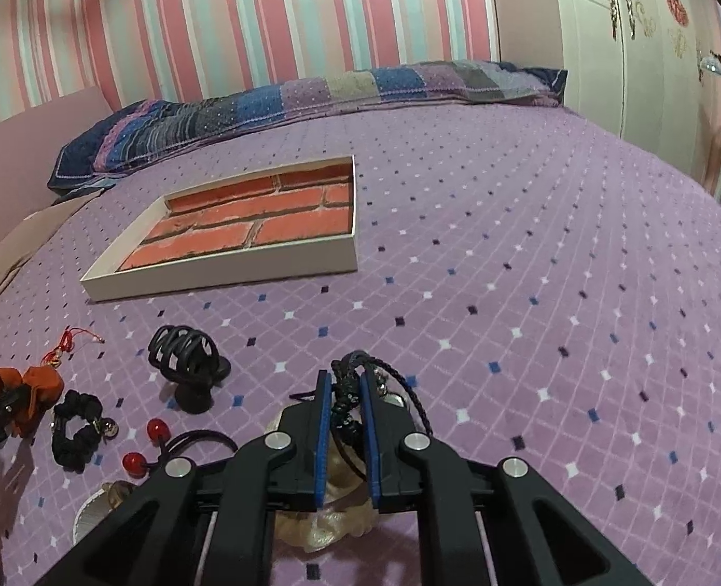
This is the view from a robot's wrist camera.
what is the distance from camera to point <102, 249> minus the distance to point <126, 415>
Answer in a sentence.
Point <102, 249> sits deeper in the scene than point <126, 415>, by 0.256 m.
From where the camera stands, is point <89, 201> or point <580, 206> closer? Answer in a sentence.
Comparing point <89, 201> and point <580, 206>, the smaller distance from the camera belongs to point <580, 206>.
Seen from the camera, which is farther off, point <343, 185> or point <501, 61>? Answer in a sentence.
Between point <343, 185> and point <501, 61>, the greater distance from the camera belongs to point <501, 61>.
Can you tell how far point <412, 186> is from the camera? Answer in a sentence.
From the lens, point <412, 186> is about 0.416 m away.
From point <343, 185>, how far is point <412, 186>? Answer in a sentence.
Going straight from point <343, 185> to point <412, 186> covers 0.095 m.
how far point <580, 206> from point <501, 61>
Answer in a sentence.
The distance separating point <580, 206> and point <501, 61> is roughly 1.647 m.
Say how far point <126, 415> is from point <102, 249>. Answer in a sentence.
Point <126, 415> and point <102, 249> sit about 0.420 m from each other.
